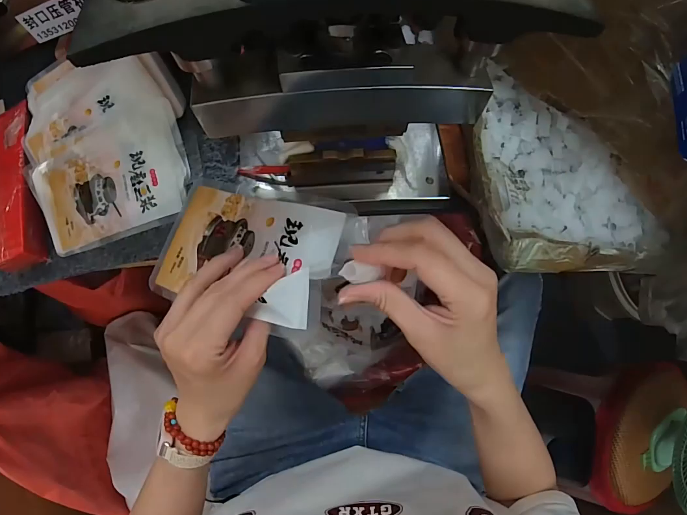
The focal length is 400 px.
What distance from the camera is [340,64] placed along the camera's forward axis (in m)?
0.224

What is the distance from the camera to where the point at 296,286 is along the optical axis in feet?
0.837

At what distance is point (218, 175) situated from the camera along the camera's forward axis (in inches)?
16.14

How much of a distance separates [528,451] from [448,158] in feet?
1.000

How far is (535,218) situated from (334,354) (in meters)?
0.328

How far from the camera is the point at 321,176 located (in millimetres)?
386

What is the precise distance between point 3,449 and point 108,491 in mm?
360

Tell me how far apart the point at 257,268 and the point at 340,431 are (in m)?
0.318

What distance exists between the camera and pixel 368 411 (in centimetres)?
52.2

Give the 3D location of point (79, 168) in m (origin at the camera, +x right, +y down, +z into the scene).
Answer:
(-0.301, -0.112, 0.386)

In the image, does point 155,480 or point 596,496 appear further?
point 596,496

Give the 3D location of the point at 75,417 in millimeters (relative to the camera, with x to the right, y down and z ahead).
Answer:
(-525, 321, 620)

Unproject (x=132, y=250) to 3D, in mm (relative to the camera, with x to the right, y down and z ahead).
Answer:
(-225, -11, 389)

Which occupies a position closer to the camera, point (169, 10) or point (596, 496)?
point (169, 10)

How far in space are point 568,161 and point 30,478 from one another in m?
0.856

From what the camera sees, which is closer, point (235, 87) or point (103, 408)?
point (235, 87)

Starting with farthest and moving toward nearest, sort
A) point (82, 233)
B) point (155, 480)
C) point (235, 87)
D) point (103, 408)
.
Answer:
1. point (103, 408)
2. point (82, 233)
3. point (155, 480)
4. point (235, 87)

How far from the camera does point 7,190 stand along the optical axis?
352 millimetres

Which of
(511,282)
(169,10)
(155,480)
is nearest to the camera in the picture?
(169,10)

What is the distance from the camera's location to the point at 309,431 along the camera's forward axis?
0.485 m

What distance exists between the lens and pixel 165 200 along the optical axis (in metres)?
0.400

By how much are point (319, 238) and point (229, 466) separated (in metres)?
0.362

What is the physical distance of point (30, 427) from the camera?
450 millimetres
